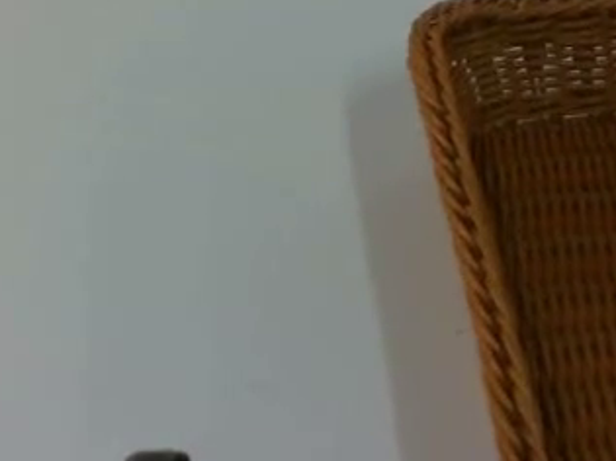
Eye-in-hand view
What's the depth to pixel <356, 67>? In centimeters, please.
The picture puts pixel <356, 67> at a depth of 60.2 centimeters.
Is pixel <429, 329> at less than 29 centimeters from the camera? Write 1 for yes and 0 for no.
0
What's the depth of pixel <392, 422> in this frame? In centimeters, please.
In this image, the depth of pixel <392, 422> is roughly 46.3 centimeters.
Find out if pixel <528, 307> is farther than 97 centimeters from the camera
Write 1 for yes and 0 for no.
0
